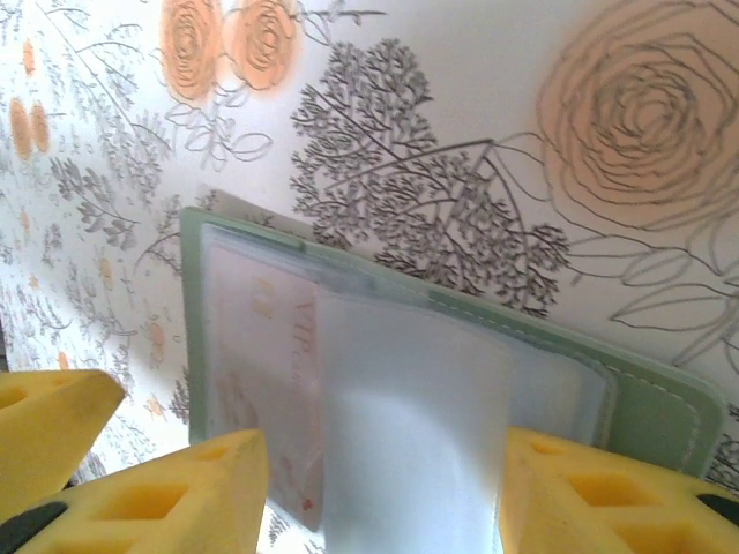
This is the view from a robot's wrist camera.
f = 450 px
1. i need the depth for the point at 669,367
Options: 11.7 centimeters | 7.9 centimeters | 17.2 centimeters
7.9 centimeters
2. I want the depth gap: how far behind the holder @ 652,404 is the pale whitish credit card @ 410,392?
2.8 centimeters.
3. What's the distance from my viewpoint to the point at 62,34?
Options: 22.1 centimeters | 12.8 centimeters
22.1 centimeters
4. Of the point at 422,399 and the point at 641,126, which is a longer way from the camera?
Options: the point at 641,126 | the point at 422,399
the point at 422,399
